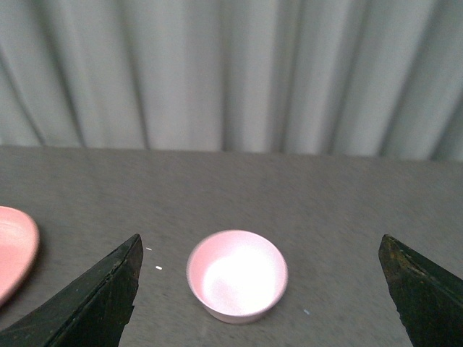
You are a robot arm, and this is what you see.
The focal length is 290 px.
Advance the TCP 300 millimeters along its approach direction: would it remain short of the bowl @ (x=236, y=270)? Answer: No
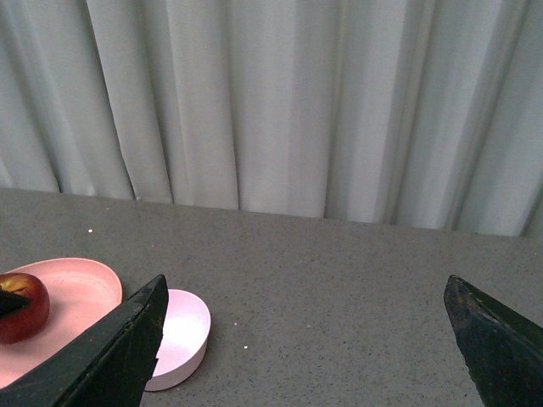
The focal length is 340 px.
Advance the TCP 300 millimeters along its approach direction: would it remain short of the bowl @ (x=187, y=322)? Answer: No
